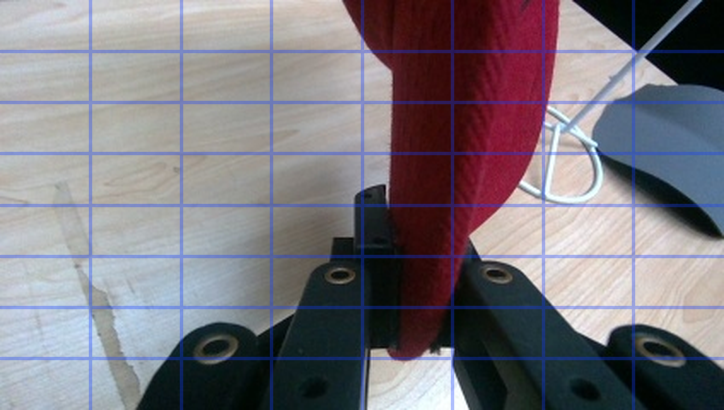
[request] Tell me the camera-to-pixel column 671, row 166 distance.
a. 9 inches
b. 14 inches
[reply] b
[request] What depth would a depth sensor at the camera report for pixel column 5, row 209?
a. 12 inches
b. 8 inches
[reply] b
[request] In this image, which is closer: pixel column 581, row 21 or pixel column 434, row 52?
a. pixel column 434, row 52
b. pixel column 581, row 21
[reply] a
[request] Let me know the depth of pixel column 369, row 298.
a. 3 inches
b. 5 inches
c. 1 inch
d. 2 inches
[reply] a
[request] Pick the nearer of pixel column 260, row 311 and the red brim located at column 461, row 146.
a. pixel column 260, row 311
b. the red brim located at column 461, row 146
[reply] b
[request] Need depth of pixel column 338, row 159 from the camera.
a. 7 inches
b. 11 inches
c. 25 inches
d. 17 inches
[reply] b
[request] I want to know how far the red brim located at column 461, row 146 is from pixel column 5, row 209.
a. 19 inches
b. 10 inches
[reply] b
